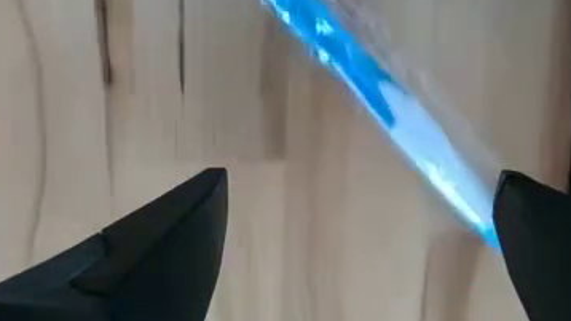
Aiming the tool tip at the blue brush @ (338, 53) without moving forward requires 3mm left and 15mm up.
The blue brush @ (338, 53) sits 154mm from the camera.
